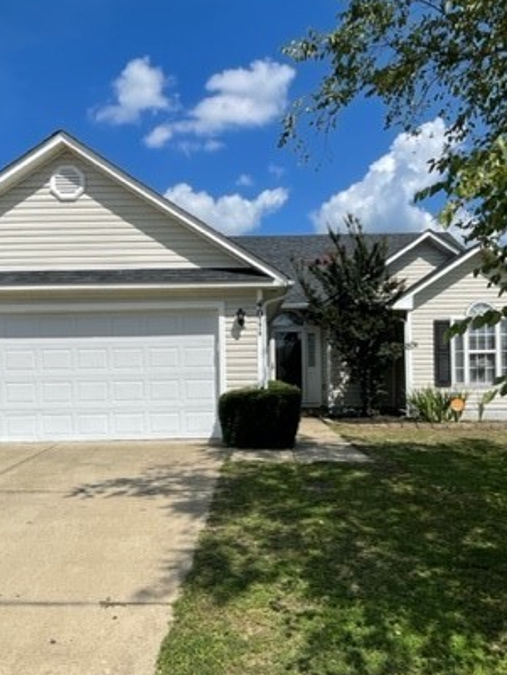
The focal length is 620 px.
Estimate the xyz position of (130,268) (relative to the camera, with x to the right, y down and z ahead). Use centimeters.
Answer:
(-222, -123, 1131)

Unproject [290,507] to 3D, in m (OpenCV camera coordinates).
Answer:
(0.36, 1.68, 6.01)

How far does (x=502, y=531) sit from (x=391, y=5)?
5.25m

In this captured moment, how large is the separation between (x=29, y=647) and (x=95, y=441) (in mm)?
7554

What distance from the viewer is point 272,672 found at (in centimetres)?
292

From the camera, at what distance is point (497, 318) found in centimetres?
300

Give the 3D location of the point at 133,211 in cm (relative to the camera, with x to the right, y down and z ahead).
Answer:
(-217, -228, 1145)

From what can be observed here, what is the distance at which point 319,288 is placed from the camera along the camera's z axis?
17915mm

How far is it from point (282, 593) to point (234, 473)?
3994 mm

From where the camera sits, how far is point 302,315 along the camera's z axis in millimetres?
17883

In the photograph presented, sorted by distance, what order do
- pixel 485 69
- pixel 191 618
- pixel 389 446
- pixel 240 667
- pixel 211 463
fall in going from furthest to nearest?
pixel 389 446
pixel 211 463
pixel 485 69
pixel 191 618
pixel 240 667

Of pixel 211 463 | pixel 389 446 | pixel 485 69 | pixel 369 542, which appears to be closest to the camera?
pixel 369 542

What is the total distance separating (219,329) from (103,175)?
3505 millimetres

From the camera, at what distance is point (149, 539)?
5.06m

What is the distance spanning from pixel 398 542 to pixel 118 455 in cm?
533

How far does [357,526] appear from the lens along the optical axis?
5.37m

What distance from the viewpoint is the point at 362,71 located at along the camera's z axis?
6.82m

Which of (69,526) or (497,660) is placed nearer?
(497,660)

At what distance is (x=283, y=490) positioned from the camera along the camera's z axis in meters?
6.78

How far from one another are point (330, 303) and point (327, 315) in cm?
33

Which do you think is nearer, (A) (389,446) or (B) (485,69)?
(B) (485,69)

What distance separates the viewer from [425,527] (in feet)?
17.5
